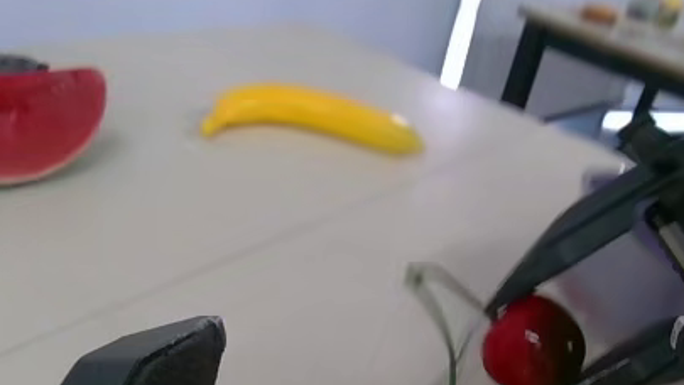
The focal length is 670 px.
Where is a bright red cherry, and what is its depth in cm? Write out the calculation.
Position in the image: (532, 347)
Edges: (499, 314), (568, 384)
Span in the image = √((568 − 499)² + (384 − 314)²) = 98 px
Physical span ≈ 2.9 cm
Depth = focal length × physical span / span in the image = 670 × 2.9 / 98 = 19.8 cm
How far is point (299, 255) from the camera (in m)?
0.41
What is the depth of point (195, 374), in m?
0.09
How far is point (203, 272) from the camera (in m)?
0.38
